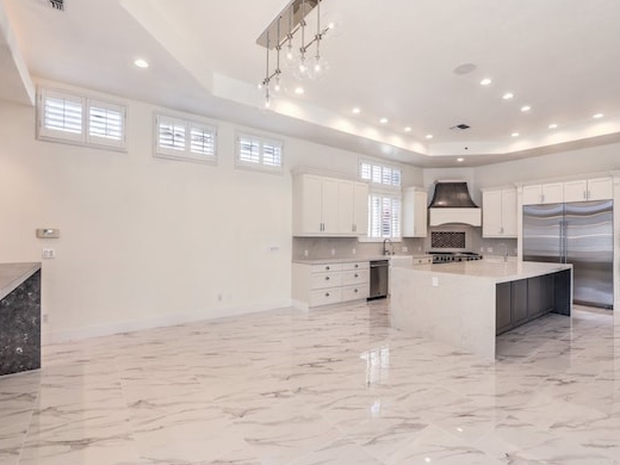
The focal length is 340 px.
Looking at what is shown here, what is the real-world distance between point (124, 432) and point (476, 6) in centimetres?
440

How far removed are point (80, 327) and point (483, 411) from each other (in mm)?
4487

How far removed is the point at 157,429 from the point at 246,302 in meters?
3.33

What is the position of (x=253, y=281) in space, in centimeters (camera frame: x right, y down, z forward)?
(-95, 84, 568)

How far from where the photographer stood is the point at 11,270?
2.70 metres

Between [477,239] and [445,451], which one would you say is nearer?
[445,451]

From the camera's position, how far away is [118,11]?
277cm

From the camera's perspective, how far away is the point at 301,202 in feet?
19.6

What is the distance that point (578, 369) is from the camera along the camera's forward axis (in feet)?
10.6

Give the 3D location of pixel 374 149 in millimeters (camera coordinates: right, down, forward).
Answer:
(1347, -1703, 6898)

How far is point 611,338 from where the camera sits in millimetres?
4219

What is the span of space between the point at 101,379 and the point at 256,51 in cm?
370

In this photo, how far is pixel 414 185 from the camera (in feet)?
27.4

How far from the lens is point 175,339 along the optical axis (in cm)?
422

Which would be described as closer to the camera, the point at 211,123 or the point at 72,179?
the point at 72,179

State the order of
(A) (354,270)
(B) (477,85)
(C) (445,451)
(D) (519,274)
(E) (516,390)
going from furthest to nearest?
(A) (354,270) → (B) (477,85) → (D) (519,274) → (E) (516,390) → (C) (445,451)

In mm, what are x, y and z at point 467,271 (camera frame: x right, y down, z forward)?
(1997, 489, 4173)

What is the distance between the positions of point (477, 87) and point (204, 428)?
5075mm

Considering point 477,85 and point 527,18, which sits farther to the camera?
point 477,85

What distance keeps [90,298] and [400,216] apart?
6.24 metres

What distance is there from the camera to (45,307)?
404 centimetres

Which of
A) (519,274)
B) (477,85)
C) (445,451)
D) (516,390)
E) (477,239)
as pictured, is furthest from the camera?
(477,239)

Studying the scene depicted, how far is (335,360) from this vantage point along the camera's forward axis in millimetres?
3518
